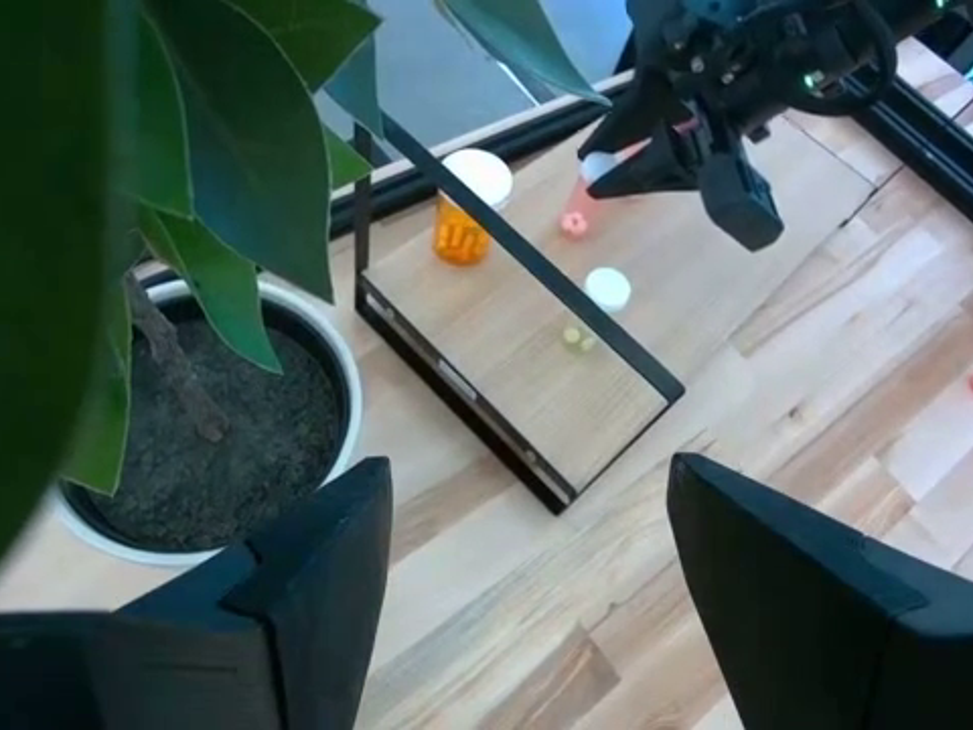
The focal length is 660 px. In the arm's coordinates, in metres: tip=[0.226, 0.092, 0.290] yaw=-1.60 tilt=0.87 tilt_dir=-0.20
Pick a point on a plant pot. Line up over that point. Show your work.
Plant pot: pixel (136, 528)
Going straight down, the gripper lands at: (384, 659)
Gap right in the image ≈ -0.114 m
Gap up in the image ≈ 0.038 m
Image right, in the arm's axes = (cos(yaw), sin(yaw)) = (cos(-1.60), sin(-1.60)) = (-0.029, -1.000)
Image up, in the arm's axes = (-sin(yaw), cos(yaw)) = (1.000, -0.029)
Move = gap right × image right + gap up × image up = -0.114 × (-0.029, -1.000) + 0.038 × (1.000, -0.029) = (0.041, 0.113) m
New position = tip + move = (0.226, 0.092) + (0.041, 0.113) = (0.267, 0.205) m
Distance to move = √(0.041² + 0.113²) = 0.120 m
Lined up before the move (within 0.02 m)? 0.120 ≥ 0.02, so no
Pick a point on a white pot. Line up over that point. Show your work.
White pot: pixel (309, 317)
Going straight down, the gripper lands at: (384, 659)
Gap right in the image ≈ -0.054 m
Gap up in the image ≈ 0.135 m
Image right, in the arm's axes = (cos(yaw), sin(yaw)) = (cos(-1.60), sin(-1.60)) = (-0.029, -1.000)
Image up, in the arm's axes = (-sin(yaw), cos(yaw)) = (1.000, -0.029)
Move = gap right × image right + gap up × image up = -0.054 × (-0.029, -1.000) + 0.135 × (1.000, -0.029) = (0.137, 0.050) m
New position = tip + move = (0.226, 0.092) + (0.137, 0.050) = (0.363, 0.142) m
Distance to move = √(0.137² + 0.050²) = 0.146 m
Lined up before the move (within 0.02 m)? 0.146 ≥ 0.02, so no
